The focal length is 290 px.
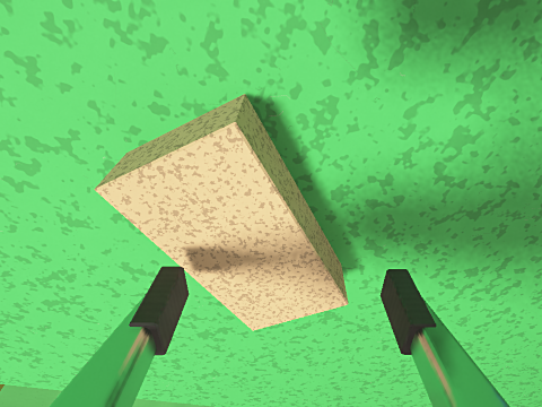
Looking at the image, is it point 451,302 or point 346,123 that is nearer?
point 346,123

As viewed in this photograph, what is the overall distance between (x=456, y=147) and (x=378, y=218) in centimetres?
5.1

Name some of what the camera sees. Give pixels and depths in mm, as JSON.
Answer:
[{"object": "box", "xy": [230, 216], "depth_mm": 116}]

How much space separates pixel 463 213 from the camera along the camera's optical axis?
146 millimetres

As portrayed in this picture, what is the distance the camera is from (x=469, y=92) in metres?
0.11

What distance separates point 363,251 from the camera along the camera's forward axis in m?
0.17

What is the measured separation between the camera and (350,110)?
11.6 cm

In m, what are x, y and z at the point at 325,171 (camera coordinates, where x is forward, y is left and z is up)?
(0.134, -0.027, 0.015)

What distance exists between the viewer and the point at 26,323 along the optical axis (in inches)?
9.00

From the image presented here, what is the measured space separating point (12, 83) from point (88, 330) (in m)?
0.19

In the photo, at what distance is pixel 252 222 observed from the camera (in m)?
0.12

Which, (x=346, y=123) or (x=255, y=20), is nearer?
(x=255, y=20)

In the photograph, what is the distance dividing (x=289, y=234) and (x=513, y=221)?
0.13 m

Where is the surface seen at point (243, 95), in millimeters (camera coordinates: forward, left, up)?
(113, 10, 42)

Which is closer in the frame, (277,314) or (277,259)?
(277,259)

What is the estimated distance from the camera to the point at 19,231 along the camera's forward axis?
16.8cm

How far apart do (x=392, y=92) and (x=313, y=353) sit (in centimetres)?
22.6

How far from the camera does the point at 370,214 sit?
0.15 m
